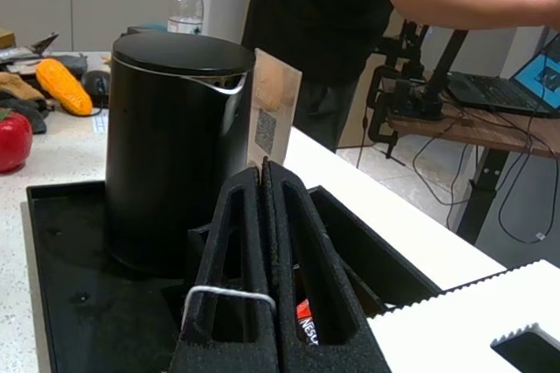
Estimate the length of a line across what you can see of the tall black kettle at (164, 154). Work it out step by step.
Real size ≈ 11.7 cm
Opposite edges: (107, 149), (244, 161)
Size in the image = √((244 - 107)² + (161 - 149)²) = 138 px
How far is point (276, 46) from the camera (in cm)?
104.4
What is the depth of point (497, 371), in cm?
17.4
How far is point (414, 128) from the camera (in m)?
1.025
